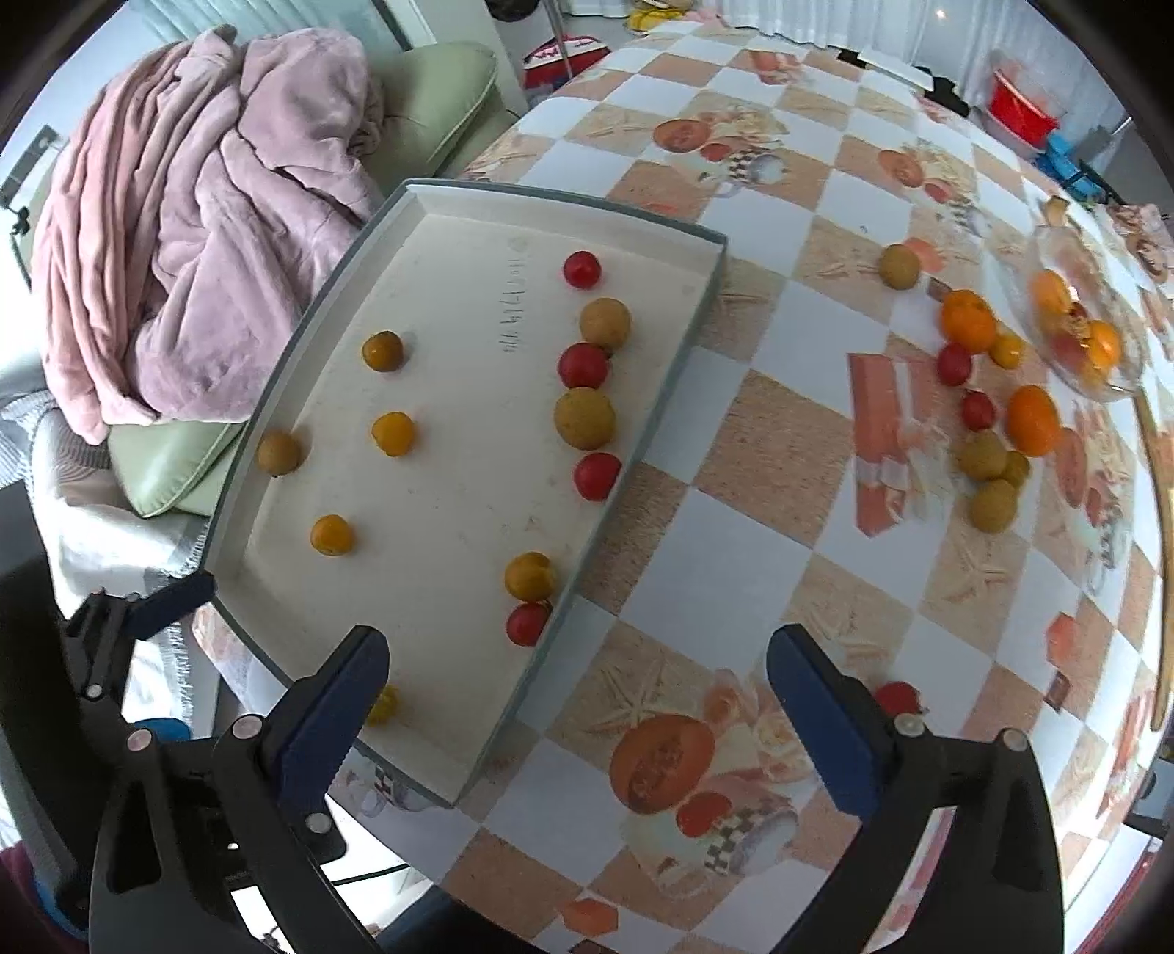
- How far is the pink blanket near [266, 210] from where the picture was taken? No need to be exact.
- approximately 0.35 meters
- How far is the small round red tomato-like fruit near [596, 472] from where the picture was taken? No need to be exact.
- approximately 0.19 meters
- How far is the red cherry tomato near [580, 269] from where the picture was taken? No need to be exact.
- approximately 0.20 meters
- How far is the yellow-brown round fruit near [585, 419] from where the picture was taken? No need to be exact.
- approximately 0.19 meters
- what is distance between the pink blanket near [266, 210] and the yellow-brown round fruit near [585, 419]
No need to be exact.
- approximately 0.51 meters
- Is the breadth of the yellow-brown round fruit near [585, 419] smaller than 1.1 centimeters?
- nope
